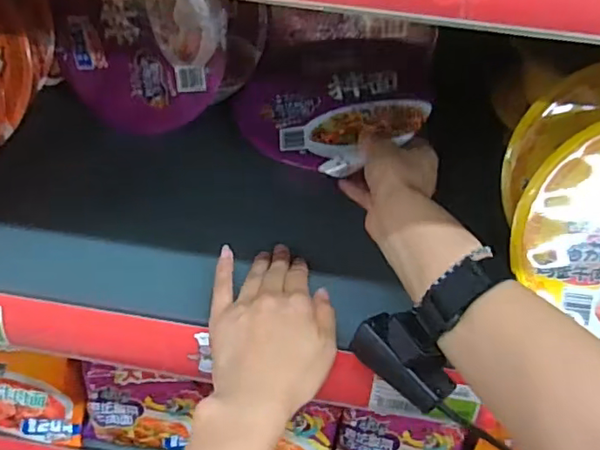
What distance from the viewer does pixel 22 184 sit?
603 millimetres

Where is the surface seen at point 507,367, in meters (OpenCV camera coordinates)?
(0.113, 0.078, 0.299)

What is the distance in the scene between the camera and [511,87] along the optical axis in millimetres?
541

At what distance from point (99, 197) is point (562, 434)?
0.52 metres

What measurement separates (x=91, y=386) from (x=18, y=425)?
0.11 m

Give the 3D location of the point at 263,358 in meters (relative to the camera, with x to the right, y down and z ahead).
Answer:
(-0.023, 0.085, 0.356)

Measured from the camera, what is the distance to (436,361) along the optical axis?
0.35 metres

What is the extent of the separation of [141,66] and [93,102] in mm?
71

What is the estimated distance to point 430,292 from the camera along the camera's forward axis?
0.34 meters

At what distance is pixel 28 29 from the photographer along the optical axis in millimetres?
556

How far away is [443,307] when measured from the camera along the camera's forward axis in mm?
332

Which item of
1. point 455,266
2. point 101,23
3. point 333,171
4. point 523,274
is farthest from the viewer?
point 101,23

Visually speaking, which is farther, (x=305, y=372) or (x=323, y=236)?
(x=323, y=236)

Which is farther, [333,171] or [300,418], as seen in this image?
[300,418]

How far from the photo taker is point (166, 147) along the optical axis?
64.1cm

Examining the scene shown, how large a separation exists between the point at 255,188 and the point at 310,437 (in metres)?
0.28

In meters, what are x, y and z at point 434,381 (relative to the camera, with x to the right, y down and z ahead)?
(0.085, 0.099, 0.347)

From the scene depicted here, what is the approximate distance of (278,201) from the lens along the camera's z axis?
647 millimetres

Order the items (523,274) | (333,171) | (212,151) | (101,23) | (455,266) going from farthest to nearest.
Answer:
(212,151) → (101,23) → (333,171) → (523,274) → (455,266)

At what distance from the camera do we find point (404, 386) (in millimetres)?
351

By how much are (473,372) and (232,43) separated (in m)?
0.43

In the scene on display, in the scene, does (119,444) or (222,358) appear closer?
(222,358)

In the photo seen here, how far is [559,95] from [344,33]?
9.63 inches
